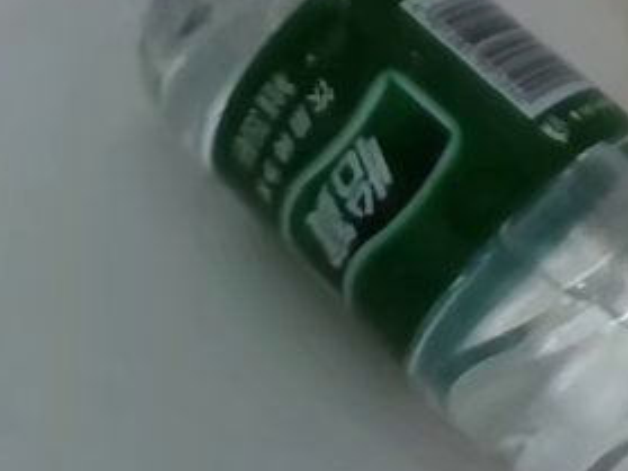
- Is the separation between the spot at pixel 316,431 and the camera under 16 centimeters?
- No
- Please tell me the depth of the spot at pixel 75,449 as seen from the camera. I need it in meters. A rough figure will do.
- I'd estimate 0.27 meters.
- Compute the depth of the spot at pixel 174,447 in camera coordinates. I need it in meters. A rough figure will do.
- Estimated at 0.27 meters.
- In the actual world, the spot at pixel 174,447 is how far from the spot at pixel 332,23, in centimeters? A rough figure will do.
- 9 centimeters
